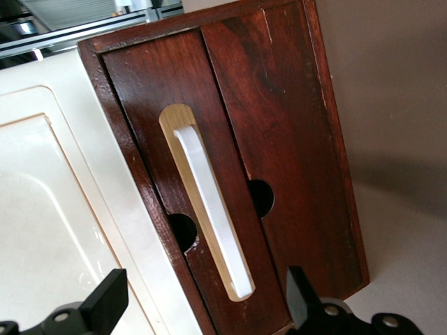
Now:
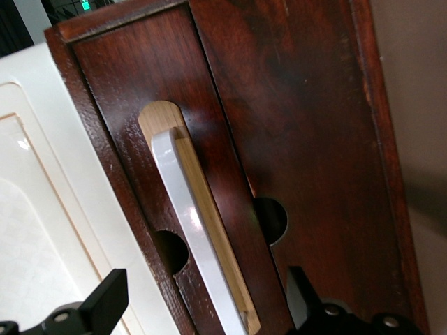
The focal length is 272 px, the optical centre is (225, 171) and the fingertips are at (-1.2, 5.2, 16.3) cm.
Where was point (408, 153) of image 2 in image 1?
[351, 142]
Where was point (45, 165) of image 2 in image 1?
[70, 160]
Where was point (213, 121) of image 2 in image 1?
[218, 121]
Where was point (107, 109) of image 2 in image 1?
[131, 110]
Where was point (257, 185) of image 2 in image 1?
[252, 170]
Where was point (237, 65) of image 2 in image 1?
[236, 78]
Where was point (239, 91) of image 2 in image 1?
[238, 97]
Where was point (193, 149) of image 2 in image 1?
[203, 142]
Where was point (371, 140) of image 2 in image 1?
[327, 134]
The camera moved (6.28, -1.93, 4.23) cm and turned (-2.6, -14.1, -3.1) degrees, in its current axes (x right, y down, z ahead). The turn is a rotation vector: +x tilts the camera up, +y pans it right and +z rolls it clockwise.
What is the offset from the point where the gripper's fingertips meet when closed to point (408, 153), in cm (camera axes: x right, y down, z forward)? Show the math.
Same point in image 1: (351, 142)
Lens distortion: small
Without the rotation = (351, 142) rotated by (2.6, 14.1, 3.1) degrees = (448, 134)
Disparity in x = 448 − 408 = 40 px
Pixels from centre = 448 − 225 = 223 px
Depth = (focal length × move right − pixels from centre × move ahead) / disparity = (272 × 6.28 − 223 × 4.23) / 40 = (1708.16 − 943.29) / 40 = 764.87 / 40 = 19.1 cm
Right of the camera = (x − centre x) × depth / focal length = (408 − 225) × 19.1 / 272 = 12.9 cm
Down from the camera = (y − centre y) × depth / focal length = (153 − 171) × 19.1 / 272 = -1.3 cm
Offset = (right, down, depth) − fingertips = (12.9, -1.3, 19.1) − (-1.2, 5.2, 16.3) = (14.1, -6.5, 2.8) cm
Would the fingertips close on that exact spot? no
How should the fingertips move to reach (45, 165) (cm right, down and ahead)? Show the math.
Same point in image 1: (70, 160)
Lens distortion: small
Without the rotation = (70, 160) rotated by (2.6, 14.1, 3.1) degrees = (150, 143)
Disparity in x = 150 − 45 = 105 px
Pixels from centre = 150 − 225 = -75 px
Depth = (focal length × move right − pixels from centre × move ahead) / disparity = (272 × 6.28 − (-75) × 4.23) / 105 = (1708.16 − (-317.25)) / 105 = 2025.41 / 105 = 19.3 cm
Right of the camera = (x − centre x) × depth / focal length = (45 − 225) × 19.3 / 272 = -12.8 cm
Down from the camera = (y − centre y) × depth / focal length = (165 − 171) × 19.3 / 272 = -0.4 cm
Offset = (right, down, depth) − fingertips = (-12.8, -0.4, 19.3) − (-1.2, 5.2, 16.3) = (-11.6, -5.6, 3.0) cm
Would the fingertips close on that exact spot? no
